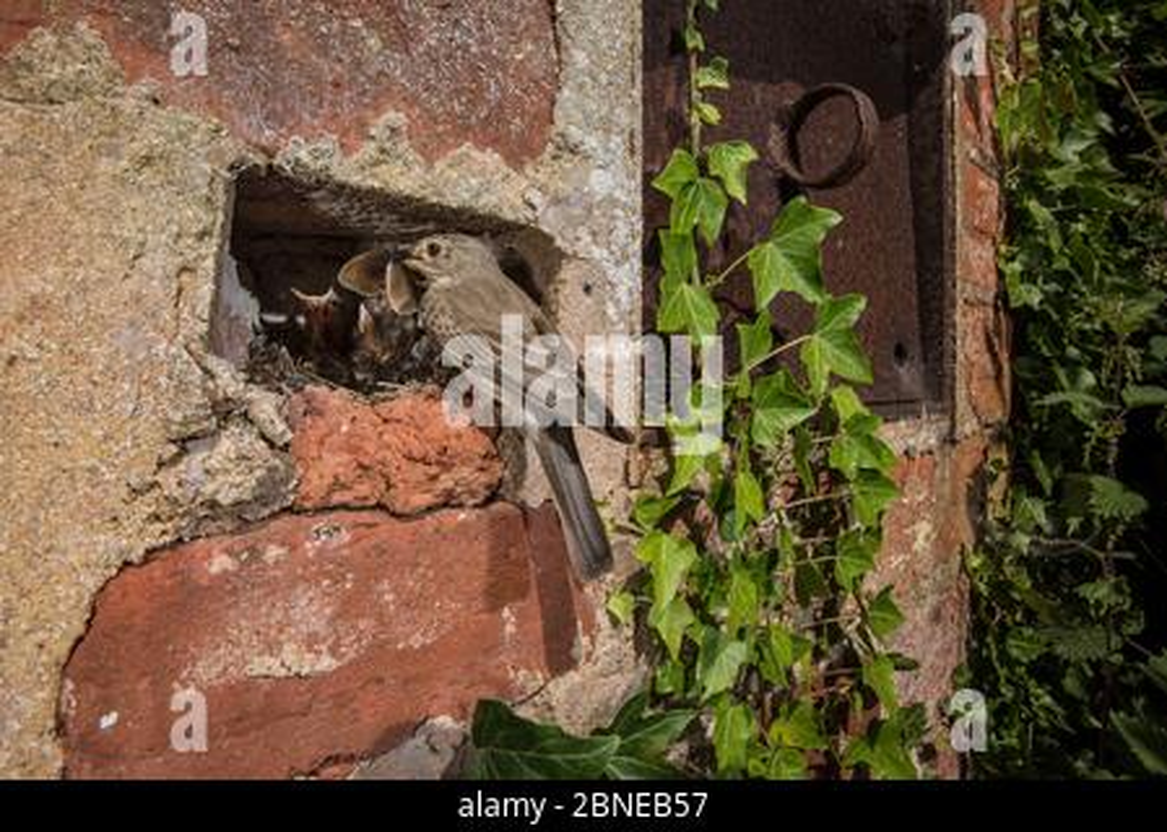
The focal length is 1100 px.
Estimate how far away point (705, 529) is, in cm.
47.6
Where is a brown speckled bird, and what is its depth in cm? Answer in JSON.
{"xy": [479, 313], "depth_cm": 41.4}
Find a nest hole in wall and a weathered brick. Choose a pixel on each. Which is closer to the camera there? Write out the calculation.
Nest hole in wall: at (313, 295), depth ≈ 44.2 cm
Weathered brick: at (315, 640), depth ≈ 35.9 cm
Compare the depths: 35.9 < 44.2
Closer to the camera: weathered brick
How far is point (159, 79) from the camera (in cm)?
33.6
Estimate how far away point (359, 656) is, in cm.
36.9
